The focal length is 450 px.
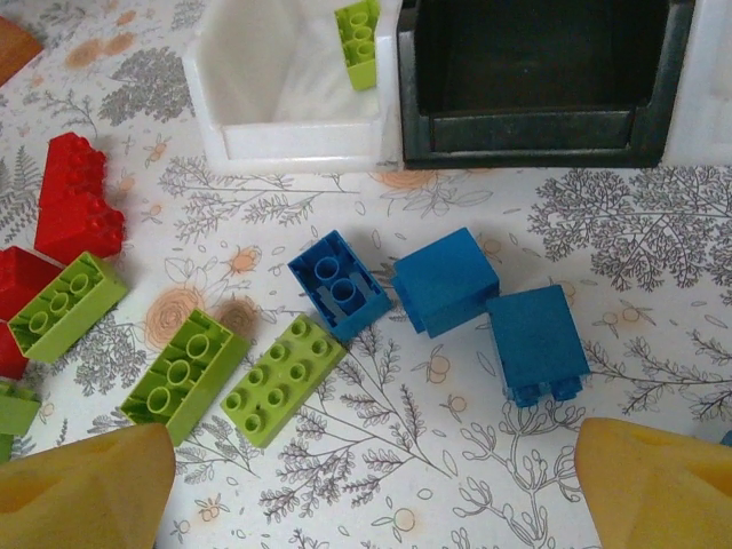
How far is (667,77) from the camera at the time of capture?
0.608 feet

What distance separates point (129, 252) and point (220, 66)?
13.7cm

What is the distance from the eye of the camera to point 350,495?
0.662 ft

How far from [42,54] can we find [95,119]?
15.1 centimetres

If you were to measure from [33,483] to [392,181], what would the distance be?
0.23 m

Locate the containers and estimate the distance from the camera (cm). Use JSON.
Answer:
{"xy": [297, 140], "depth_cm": 24.9}

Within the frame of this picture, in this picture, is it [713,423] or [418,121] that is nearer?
[713,423]

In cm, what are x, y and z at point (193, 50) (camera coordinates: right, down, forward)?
(-9.7, -12.4, 24.5)

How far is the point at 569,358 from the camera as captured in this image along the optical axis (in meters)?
0.17

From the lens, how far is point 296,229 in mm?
273

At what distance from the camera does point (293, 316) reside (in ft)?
0.81

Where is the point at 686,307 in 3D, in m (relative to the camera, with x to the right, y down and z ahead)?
(0.143, 0.015, 0.199)

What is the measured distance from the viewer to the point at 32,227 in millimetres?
339

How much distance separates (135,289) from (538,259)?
0.24 meters

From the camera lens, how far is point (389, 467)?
0.20 m

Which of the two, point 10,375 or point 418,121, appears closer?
point 418,121

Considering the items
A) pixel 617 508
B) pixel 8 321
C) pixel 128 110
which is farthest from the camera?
pixel 128 110

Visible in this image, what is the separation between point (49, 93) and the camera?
414 mm
